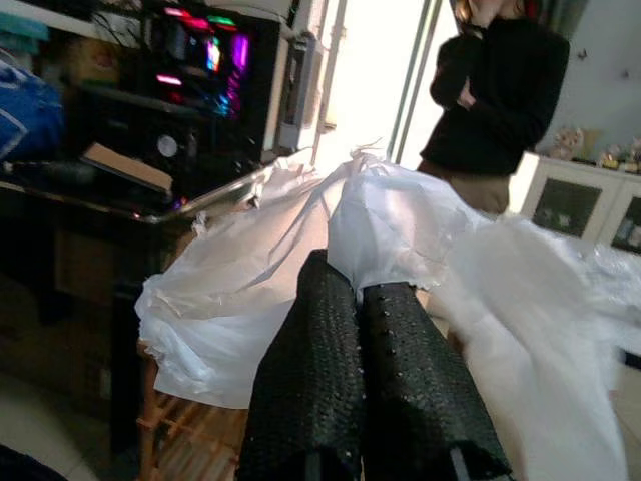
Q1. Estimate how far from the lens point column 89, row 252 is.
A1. Close to 32.9 inches.

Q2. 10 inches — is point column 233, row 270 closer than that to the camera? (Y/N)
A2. Y.

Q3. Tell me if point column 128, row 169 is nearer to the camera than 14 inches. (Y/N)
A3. N.

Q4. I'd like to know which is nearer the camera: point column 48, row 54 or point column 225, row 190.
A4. I'd say point column 225, row 190.

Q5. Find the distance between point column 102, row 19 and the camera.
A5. Looks like 45.5 inches.

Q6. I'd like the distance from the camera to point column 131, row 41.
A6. Maybe 47.8 inches.

